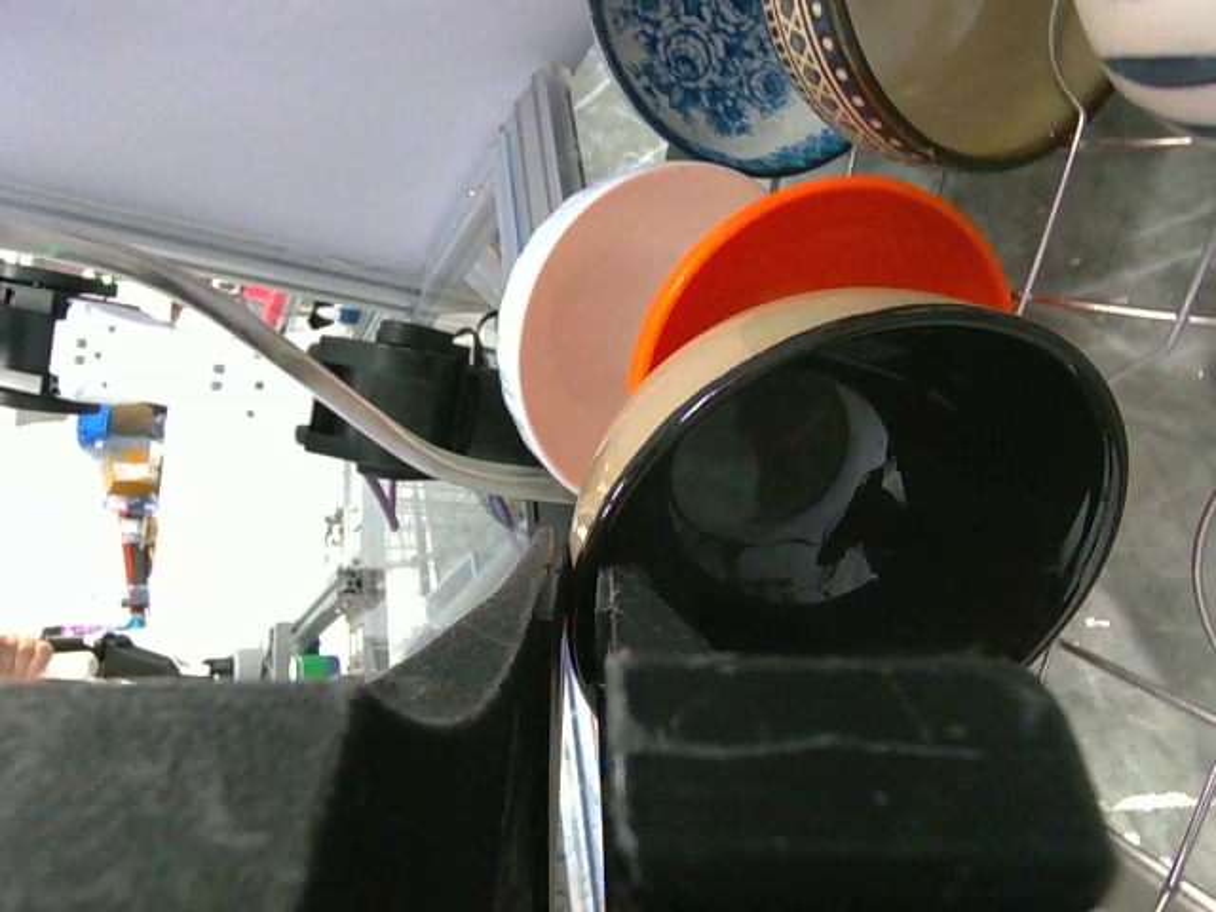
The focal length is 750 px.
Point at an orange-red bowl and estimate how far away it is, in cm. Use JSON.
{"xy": [817, 238], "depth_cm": 19.2}
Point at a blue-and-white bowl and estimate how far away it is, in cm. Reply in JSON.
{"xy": [694, 76], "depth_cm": 27.9}
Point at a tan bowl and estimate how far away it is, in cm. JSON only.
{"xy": [855, 494], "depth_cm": 18.4}
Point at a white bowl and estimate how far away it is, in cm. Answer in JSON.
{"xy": [570, 304], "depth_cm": 23.3}
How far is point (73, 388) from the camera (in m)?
0.454
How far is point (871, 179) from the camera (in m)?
0.187
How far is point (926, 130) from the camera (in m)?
0.182
